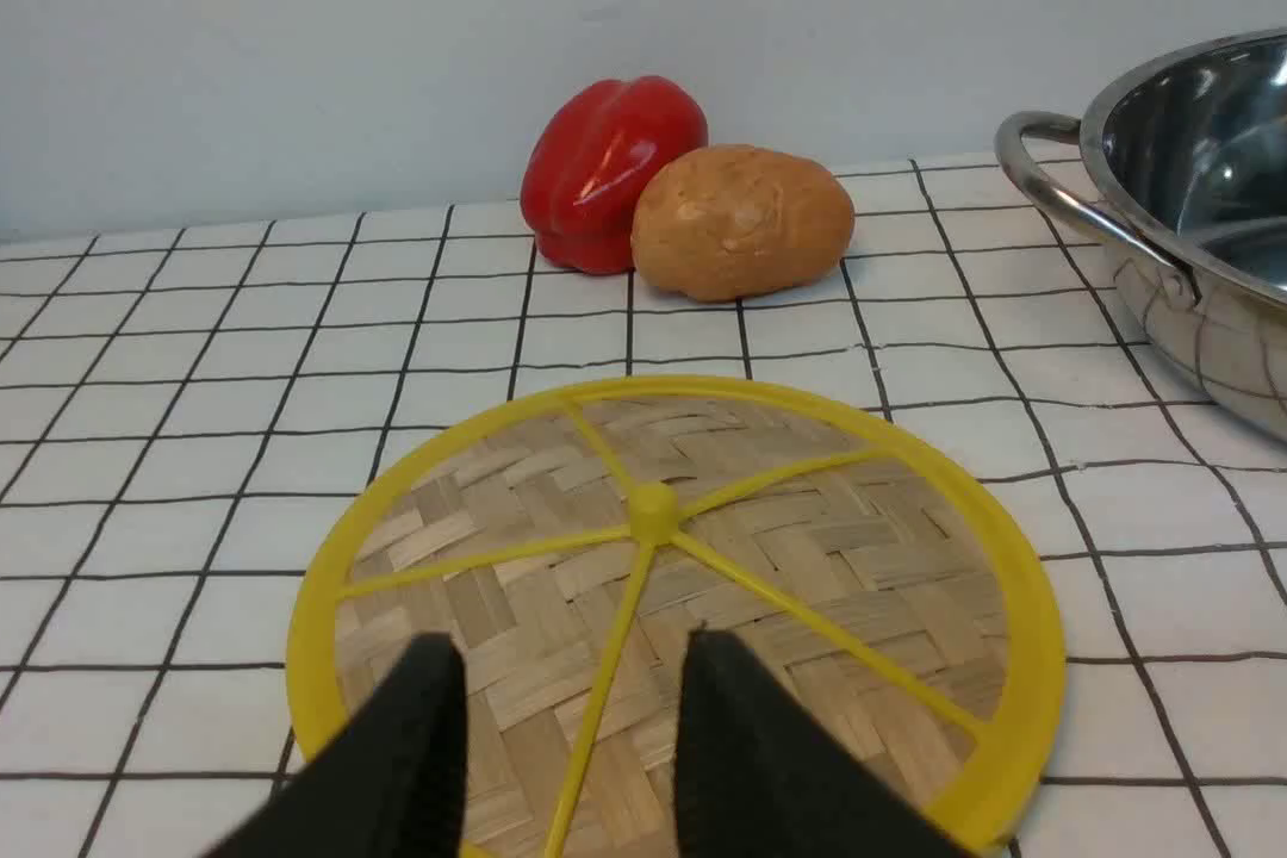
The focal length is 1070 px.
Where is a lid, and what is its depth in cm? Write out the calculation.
Position in the image: (794, 536)
Edge pixels: (292, 616), (1059, 616)
Size in pixels = 1059 - 292 = 767 px
Real size ~ 21.5 cm
Distance = focal length * real size / size in pixels = 1070 * 21.5 / 767 = 30.0 cm
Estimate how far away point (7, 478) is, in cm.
40.8
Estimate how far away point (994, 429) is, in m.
0.378
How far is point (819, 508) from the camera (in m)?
0.315
